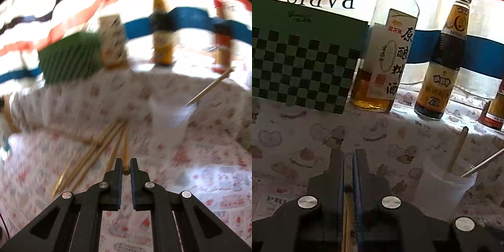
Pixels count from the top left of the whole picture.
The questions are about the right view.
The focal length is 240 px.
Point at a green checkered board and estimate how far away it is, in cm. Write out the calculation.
Location: (292, 59)
Endpoints: (281, 103), (306, 6)
Span in the image = sqrt((306 - 281)^2 + (103 - 6)^2) = 100 px
Actual span: about 13.2 cm
Depth = focal length * actual span / span in the image = 240 * 13.2 / 100 = 31.7 cm
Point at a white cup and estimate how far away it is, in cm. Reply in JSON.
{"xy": [442, 197], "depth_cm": 33.1}
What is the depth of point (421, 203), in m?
0.357
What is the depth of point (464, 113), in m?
0.514
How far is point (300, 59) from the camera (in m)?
0.305
